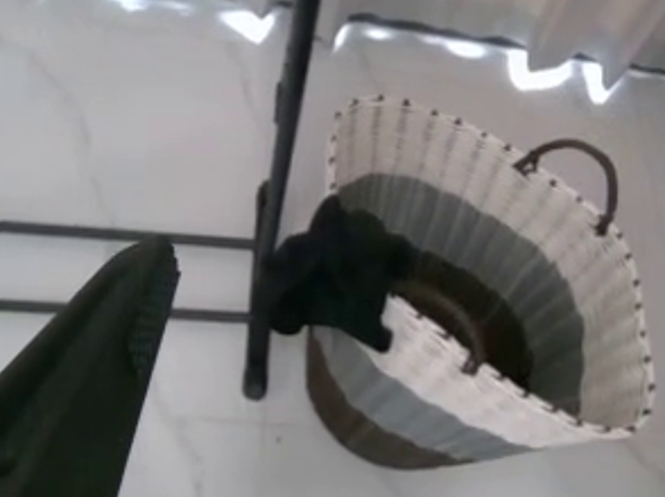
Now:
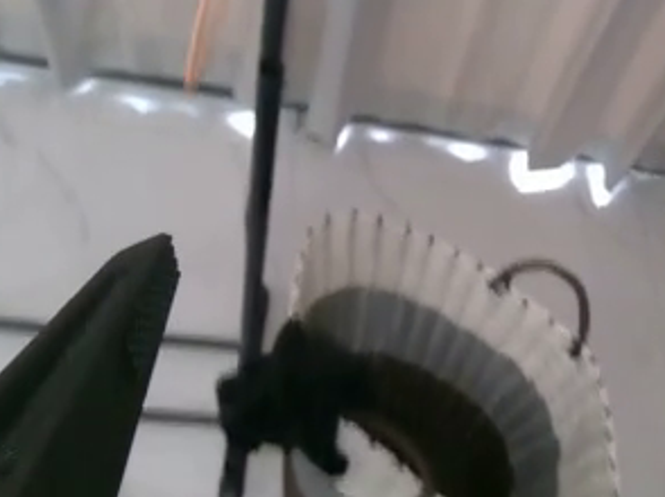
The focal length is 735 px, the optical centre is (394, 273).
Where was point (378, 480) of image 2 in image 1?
[423, 352]
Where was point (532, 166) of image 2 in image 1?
[531, 65]
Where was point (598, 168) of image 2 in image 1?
[595, 67]
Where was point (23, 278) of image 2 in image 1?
[25, 184]
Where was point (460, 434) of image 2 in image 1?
[479, 321]
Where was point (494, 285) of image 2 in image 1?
[520, 167]
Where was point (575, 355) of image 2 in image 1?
[602, 233]
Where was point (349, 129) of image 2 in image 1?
[347, 28]
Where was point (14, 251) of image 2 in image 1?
[14, 155]
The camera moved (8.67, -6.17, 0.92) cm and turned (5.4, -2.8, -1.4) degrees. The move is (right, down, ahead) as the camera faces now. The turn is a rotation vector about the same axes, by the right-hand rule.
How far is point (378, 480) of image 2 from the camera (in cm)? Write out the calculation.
Same point in image 1: (423, 352)
Lens distortion: small
Without the rotation = (423, 352) rotated by (-5.4, 2.8, 1.4) degrees = (457, 425)
Parallax in x = 457 − 378 = 79 px
Pixels from centre = 457 − 394 = 63 px
Depth = (focal length × move right − pixels from centre × move ahead) / parallax = (735 × 8.67 − 63 × 0.92) / 79 = (6372.45 − 57.96) / 79 = 6314.49 / 79 = 79.9 cm
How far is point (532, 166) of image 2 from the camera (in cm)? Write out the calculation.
Same point in image 1: (531, 65)
Lens distortion: small
Without the rotation = (531, 65) rotated by (-5.4, 2.8, 1.4) degrees = (569, 140)
Parallax in x = 569 − 532 = 37 px
Pixels from centre = 569 − 394 = 175 px
Depth = (focal length × move right − pixels from centre × move ahead) / parallax = (735 × 8.67 − 175 × 0.92) / 37 = (6372.45 − 161) / 37 = 6211.45 / 37 = 167.9 cm
